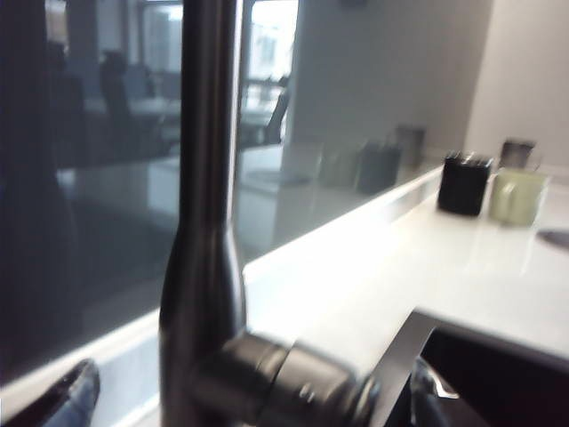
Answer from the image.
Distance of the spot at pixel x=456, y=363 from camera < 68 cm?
yep
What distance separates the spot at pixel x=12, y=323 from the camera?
19.7 cm
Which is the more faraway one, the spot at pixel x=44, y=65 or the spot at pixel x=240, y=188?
the spot at pixel x=240, y=188
